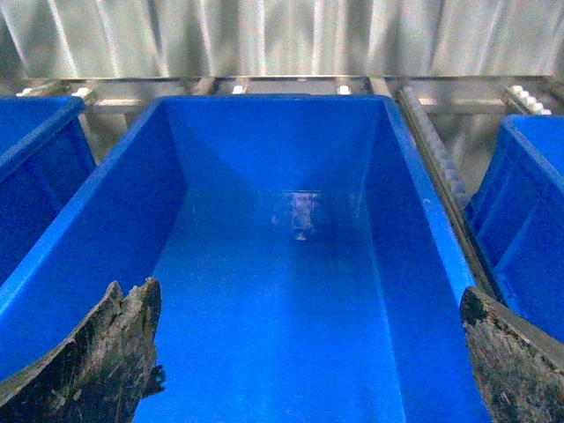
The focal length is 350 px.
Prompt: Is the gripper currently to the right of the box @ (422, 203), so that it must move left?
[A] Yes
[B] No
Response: B

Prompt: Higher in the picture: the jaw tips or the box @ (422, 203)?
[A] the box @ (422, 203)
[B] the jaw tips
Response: A

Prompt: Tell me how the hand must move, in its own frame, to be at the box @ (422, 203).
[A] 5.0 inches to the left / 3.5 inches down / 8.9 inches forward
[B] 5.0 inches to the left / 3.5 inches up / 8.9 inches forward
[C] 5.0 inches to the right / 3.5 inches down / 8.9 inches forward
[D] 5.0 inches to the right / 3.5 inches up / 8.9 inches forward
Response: C

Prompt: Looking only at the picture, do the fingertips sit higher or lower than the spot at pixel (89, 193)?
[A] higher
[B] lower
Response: B

